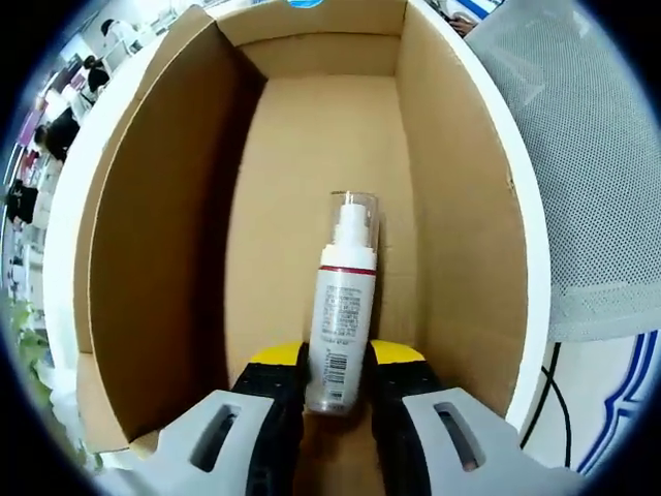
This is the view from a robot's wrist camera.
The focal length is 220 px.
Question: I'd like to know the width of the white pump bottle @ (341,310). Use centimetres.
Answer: 2.9 centimetres.

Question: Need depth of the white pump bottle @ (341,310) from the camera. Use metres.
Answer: 0.100 metres.

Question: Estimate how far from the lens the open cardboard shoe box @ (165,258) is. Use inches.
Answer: 3.7 inches.

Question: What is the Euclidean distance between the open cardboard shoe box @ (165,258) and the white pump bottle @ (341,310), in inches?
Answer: 3.9 inches.

